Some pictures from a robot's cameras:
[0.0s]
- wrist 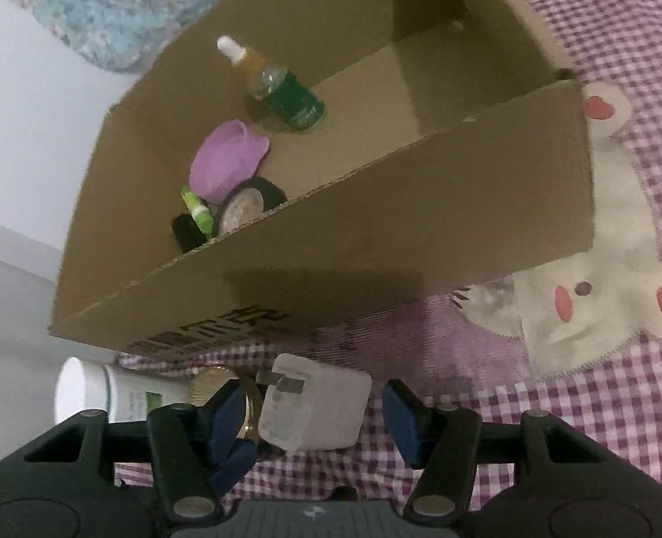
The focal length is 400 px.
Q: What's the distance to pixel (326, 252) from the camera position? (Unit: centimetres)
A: 14.7
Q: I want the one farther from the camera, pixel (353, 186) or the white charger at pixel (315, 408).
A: white charger at pixel (315, 408)
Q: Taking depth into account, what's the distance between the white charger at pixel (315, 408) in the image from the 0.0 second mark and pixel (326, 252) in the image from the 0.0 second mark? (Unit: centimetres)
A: 6.9
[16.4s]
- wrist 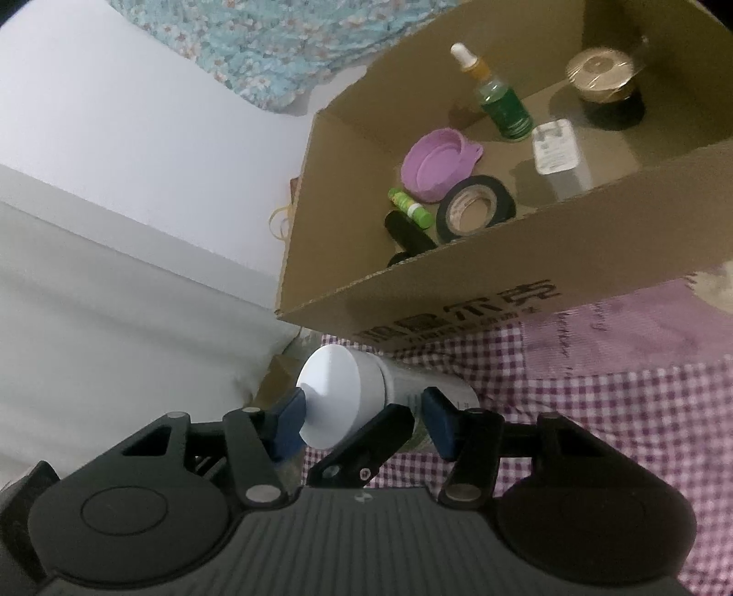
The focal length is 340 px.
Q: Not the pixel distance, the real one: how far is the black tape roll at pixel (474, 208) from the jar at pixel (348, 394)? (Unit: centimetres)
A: 19.5
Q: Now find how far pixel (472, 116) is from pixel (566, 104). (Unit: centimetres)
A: 9.8
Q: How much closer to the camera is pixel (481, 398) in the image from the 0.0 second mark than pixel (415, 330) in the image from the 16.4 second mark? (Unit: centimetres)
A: 5.8
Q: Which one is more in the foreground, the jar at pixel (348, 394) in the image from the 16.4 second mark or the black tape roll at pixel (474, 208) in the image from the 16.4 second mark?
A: jar
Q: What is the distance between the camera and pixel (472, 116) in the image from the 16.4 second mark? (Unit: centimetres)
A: 28.6
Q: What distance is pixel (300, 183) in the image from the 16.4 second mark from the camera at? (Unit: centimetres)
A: 26.3
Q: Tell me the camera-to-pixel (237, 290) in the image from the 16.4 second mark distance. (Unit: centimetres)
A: 105.7
